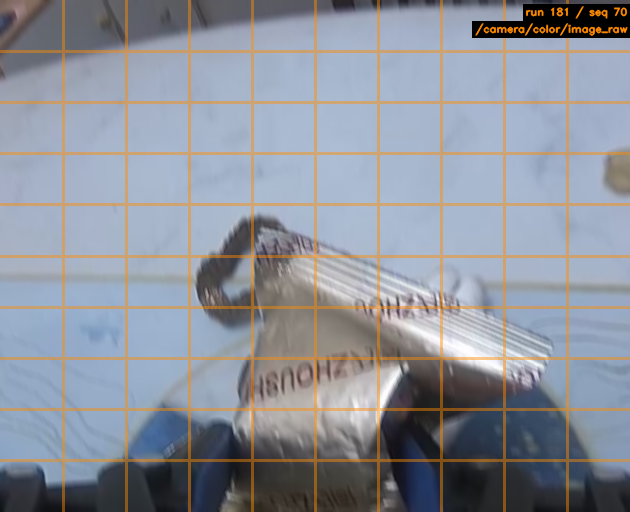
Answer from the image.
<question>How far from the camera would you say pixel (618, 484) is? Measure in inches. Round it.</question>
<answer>3</answer>
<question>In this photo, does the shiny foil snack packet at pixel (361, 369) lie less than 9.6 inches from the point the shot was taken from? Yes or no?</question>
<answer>Yes</answer>
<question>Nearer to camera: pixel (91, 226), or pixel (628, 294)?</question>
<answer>pixel (628, 294)</answer>
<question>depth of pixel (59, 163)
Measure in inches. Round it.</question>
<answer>19</answer>
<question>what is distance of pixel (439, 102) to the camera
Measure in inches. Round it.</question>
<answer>16</answer>
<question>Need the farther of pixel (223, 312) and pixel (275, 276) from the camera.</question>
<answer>pixel (223, 312)</answer>
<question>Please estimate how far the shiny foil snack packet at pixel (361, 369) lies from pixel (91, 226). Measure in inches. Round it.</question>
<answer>13</answer>
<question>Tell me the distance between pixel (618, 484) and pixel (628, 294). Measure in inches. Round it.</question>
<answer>9</answer>
